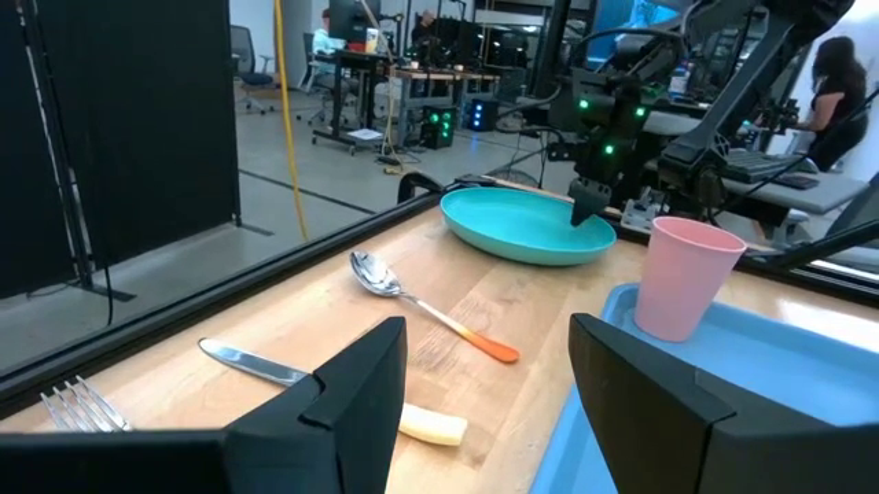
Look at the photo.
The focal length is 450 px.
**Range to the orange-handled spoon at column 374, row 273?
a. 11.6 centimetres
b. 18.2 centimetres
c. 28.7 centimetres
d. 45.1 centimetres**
d

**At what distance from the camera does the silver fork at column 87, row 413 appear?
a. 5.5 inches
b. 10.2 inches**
b

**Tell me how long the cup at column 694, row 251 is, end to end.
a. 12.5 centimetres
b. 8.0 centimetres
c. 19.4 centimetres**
a

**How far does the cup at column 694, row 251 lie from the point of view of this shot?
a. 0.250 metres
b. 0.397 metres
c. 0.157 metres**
b

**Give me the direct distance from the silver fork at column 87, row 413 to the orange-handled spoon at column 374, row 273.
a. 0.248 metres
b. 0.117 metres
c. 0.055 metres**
a

